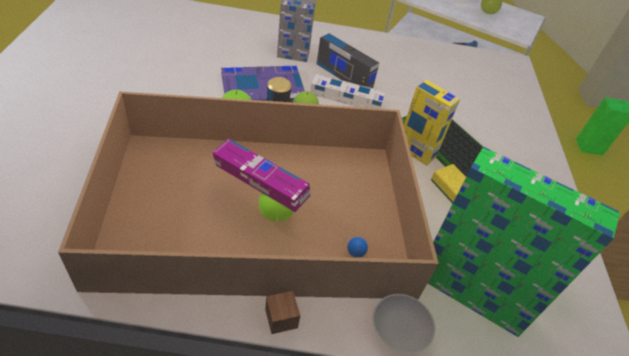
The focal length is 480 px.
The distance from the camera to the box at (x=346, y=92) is 123.1 cm.
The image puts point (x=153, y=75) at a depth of 124.6 cm.
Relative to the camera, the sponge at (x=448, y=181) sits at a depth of 106.2 cm.
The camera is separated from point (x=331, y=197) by 102.7 cm.
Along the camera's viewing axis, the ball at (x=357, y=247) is 90.2 cm out.
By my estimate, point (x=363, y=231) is 97.4 cm from the camera.
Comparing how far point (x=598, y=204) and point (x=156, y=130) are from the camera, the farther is point (x=156, y=130).
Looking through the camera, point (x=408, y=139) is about 112.9 cm away.
